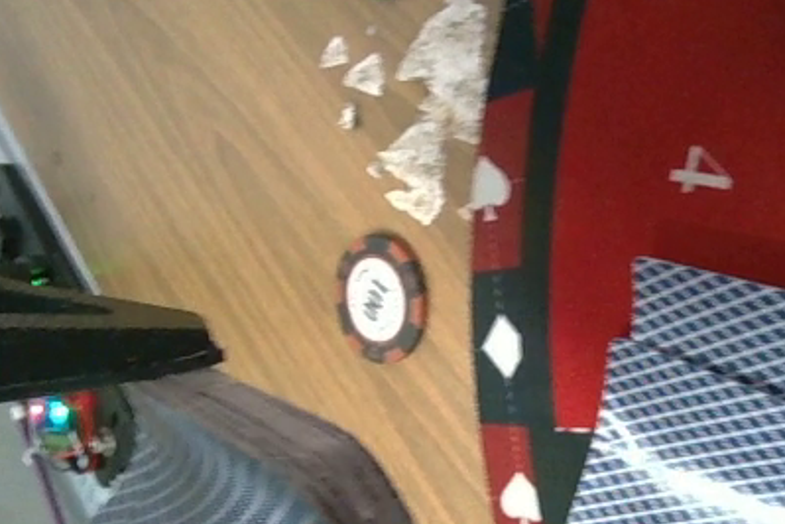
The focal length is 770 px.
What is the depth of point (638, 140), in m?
0.17
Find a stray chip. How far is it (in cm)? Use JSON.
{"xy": [382, 296], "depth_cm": 23.5}
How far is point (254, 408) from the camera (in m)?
0.10
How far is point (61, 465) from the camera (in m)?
0.42
